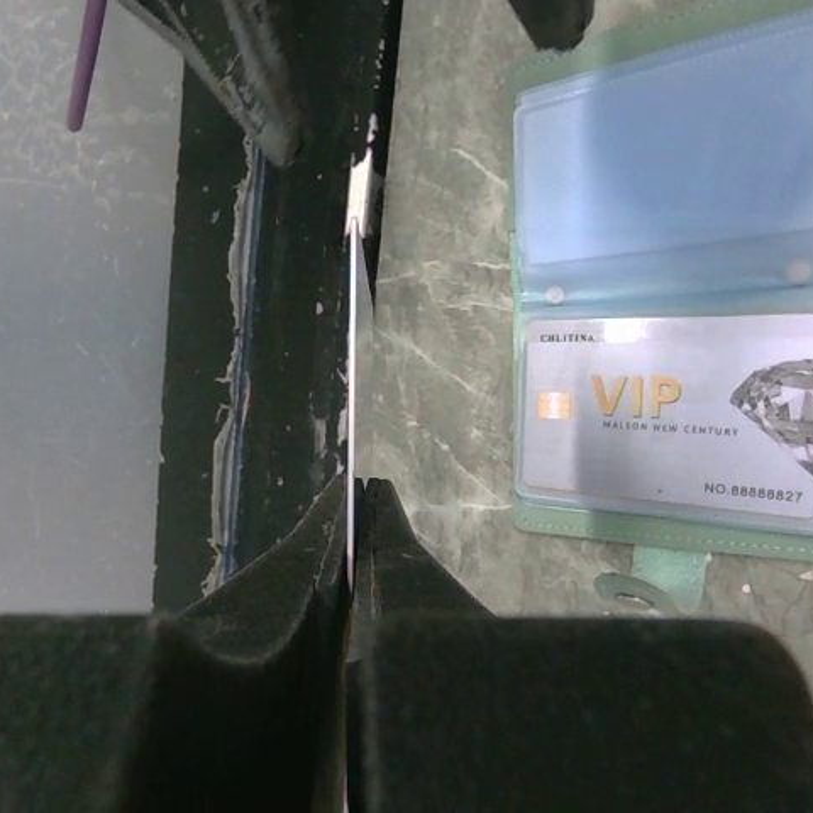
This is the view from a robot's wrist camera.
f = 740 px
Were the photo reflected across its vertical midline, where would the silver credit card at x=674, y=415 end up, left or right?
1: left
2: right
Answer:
1
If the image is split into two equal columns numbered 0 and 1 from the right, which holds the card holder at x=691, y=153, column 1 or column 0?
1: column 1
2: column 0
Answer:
2
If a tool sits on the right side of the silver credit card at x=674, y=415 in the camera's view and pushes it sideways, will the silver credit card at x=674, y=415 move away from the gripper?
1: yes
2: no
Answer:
2
